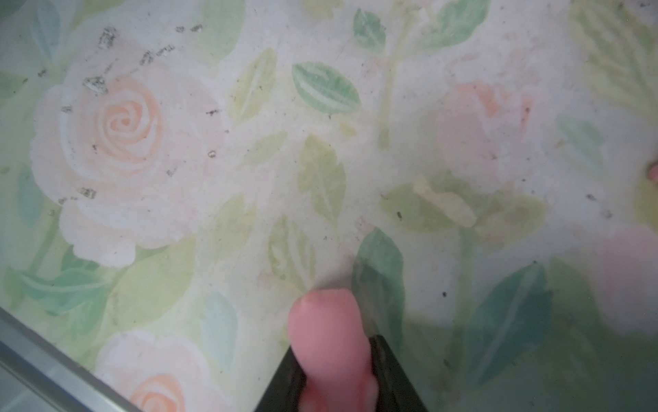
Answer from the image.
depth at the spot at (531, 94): 4 inches.
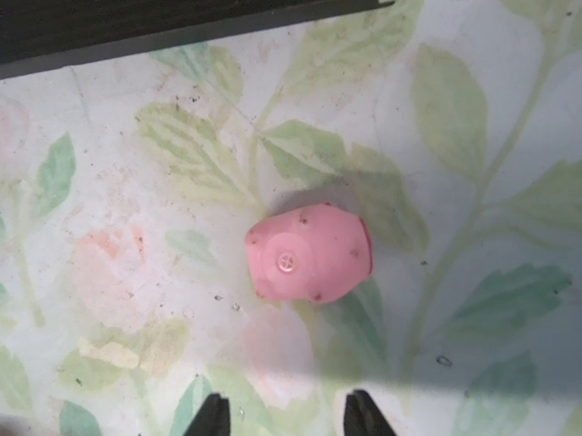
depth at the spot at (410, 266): 5 inches.
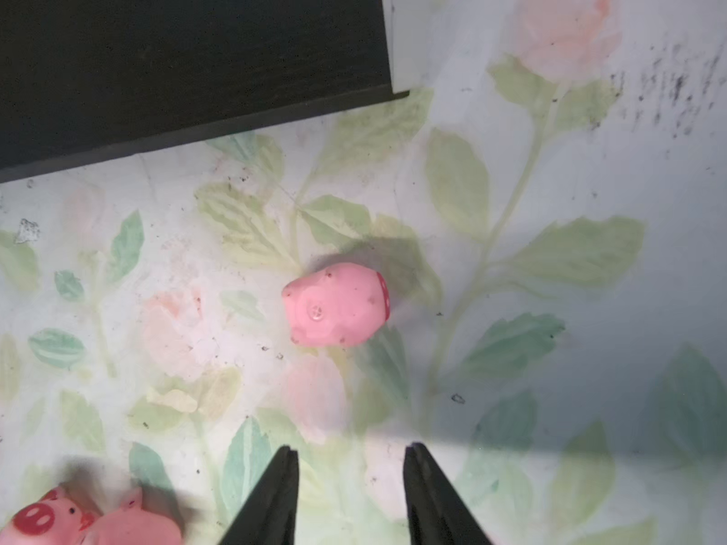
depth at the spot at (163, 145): 6 inches.
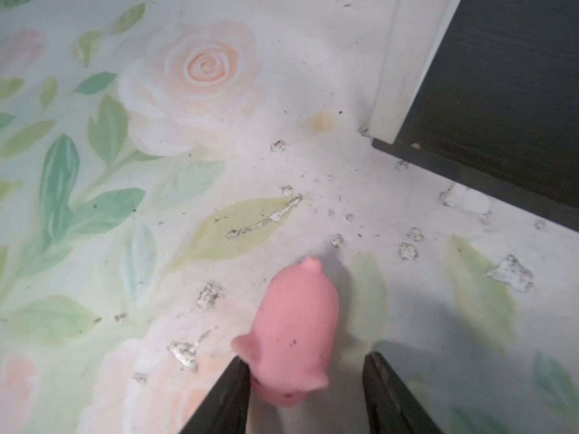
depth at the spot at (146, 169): 5 inches.
